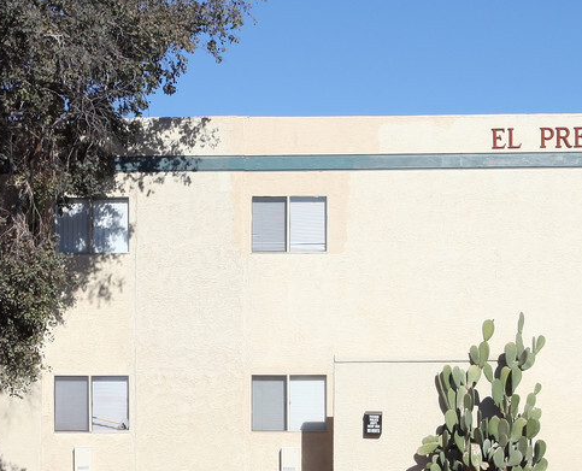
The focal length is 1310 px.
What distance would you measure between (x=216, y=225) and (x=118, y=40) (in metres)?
4.36

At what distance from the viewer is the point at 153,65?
20826mm

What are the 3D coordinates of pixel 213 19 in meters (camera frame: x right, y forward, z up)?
(-1.24, 21.08, 3.48)

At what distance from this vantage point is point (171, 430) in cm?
2316

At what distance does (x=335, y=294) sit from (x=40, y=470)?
19.6ft

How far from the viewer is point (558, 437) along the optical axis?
2320cm

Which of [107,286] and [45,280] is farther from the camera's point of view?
[107,286]

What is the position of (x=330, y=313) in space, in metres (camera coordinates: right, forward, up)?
(0.69, 23.38, -1.38)

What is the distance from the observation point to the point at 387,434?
73.7ft

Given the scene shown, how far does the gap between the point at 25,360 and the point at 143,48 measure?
516cm

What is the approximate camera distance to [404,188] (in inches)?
925

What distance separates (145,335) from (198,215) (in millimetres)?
2334

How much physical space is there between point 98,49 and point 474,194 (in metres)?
7.51

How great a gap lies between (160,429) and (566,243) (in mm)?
7815

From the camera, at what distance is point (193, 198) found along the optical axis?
2335cm

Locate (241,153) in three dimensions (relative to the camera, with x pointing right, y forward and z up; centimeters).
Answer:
(-88, 2348, 147)

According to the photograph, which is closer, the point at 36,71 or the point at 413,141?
the point at 36,71

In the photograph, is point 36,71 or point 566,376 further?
point 566,376

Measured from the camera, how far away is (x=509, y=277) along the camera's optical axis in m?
23.4

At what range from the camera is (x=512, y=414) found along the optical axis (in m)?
22.4

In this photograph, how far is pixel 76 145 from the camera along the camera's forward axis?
68.8ft
